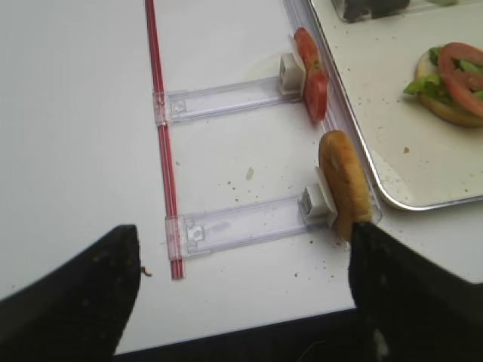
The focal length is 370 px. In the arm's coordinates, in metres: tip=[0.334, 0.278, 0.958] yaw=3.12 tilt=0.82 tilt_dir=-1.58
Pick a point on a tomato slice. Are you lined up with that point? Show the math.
Tomato slice: pixel (458, 82)
Spot straight below the gripper: (245, 305)
Offset right in the image ≈ 0.199 m
Offset up in the image ≈ 0.188 m
Image right, in the arm's axes = (cos(yaw), sin(yaw)) = (cos(3.12), sin(3.12)) = (-1.000, 0.022)
Image up, in the arm's axes = (-sin(yaw), cos(yaw)) = (-0.022, -1.000)
Move = offset right × image right + offset up × image up = 0.199 × (-1.000, 0.022) + 0.188 × (-0.022, -1.000) = (-0.203, -0.184) m
Goal = tip + move = (0.334, 0.278) + (-0.203, -0.184) = (0.131, 0.094) m
Distance to move = √((-0.203)² + (-0.184)²) = 0.274 m
Lined up (within 0.02 m)? 0.274 ≥ 0.02, so no
